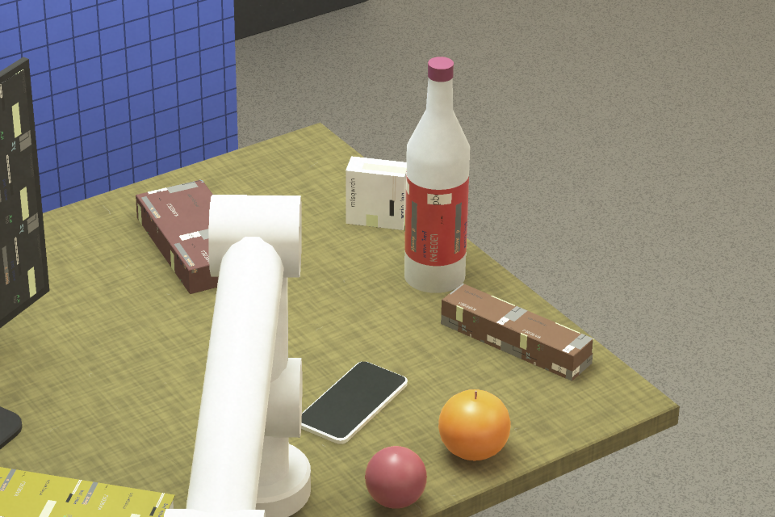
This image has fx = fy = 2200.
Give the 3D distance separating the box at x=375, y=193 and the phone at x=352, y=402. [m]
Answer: 0.38 meters.
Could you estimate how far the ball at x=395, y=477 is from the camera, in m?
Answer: 2.33 meters.
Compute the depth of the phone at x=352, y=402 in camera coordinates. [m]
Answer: 2.51 meters.
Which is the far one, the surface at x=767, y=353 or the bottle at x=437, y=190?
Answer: The surface at x=767, y=353.
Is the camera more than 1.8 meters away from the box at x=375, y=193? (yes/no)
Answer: Yes.
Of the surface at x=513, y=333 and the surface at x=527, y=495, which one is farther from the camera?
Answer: The surface at x=527, y=495.
